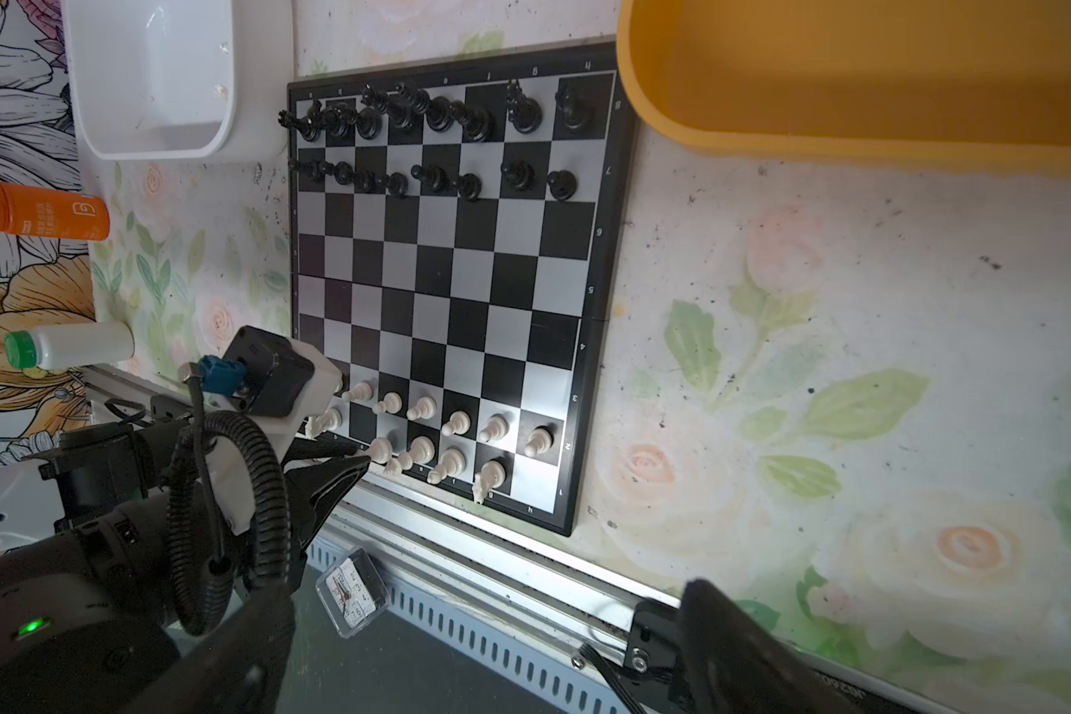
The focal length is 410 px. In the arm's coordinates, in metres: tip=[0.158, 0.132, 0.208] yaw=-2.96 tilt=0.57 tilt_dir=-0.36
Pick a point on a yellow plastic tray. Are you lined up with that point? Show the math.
Yellow plastic tray: pixel (886, 71)
Where the gripper would land: (628, 397)
Offset right in the image ≈ 0.104 m
Offset up in the image ≈ 0.159 m
Image right, in the arm's axes = (cos(yaw), sin(yaw)) = (cos(-2.96), sin(-2.96)) = (-0.984, -0.181)
Image up, in the arm's axes = (-sin(yaw), cos(yaw)) = (0.181, -0.984)
Move = offset right × image right + offset up × image up = 0.104 × (-0.984, -0.181) + 0.159 × (0.181, -0.984) = (-0.074, -0.175) m
New position = tip + move = (0.158, 0.132) + (-0.074, -0.175) = (0.084, -0.043) m
Distance to move = √((-0.074)² + (-0.175)²) = 0.190 m
Lined up (within 0.02 m)? 0.190 ≥ 0.02, so no
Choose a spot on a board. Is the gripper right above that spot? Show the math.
Board: pixel (450, 295)
Where the gripper would land: (628, 397)
Offset right in the image ≈ -0.123 m
Offset up in the image ≈ 0.061 m
Image right, in the arm's axes = (cos(yaw), sin(yaw)) = (cos(-2.96), sin(-2.96)) = (-0.984, -0.181)
Image up, in the arm's axes = (-sin(yaw), cos(yaw)) = (0.181, -0.984)
Move = offset right × image right + offset up × image up = -0.123 × (-0.984, -0.181) + 0.061 × (0.181, -0.984) = (0.132, -0.038) m
New position = tip + move = (0.158, 0.132) + (0.132, -0.038) = (0.290, 0.094) m
Distance to move = √(0.132² + (-0.038)²) = 0.137 m
Lined up (within 0.02 m)? 0.137 ≥ 0.02, so no
